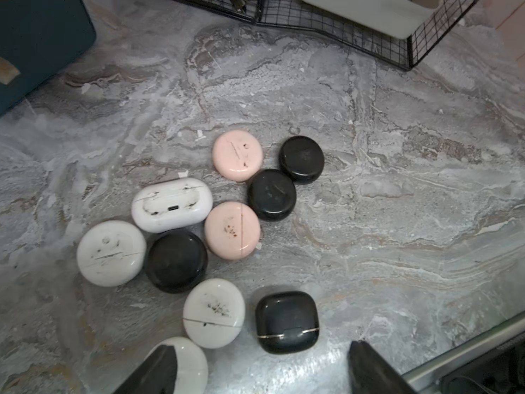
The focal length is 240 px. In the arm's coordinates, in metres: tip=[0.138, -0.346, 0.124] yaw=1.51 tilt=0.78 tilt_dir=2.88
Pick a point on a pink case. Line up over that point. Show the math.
Pink case: pixel (231, 224)
Spot straight below the gripper: (238, 323)
Error right in the picture ≈ -0.007 m
Error up in the picture ≈ 0.074 m
Picture right, in the arm's axes = (cos(yaw), sin(yaw)) = (cos(1.51), sin(1.51)) = (0.061, 0.998)
Picture up, in the arm's axes = (-sin(yaw), cos(yaw)) = (-0.998, 0.061)
Move = error right × picture right + error up × picture up = -0.007 × (0.061, 0.998) + 0.074 × (-0.998, 0.061) = (-0.074, -0.002) m
Goal = tip + move = (0.138, -0.346) + (-0.074, -0.002) = (0.064, -0.348) m
Distance to move = √((-0.074)² + (-0.002)²) = 0.074 m
Lined up to begin with (within 0.02 m)? 0.074 ≥ 0.02, so no
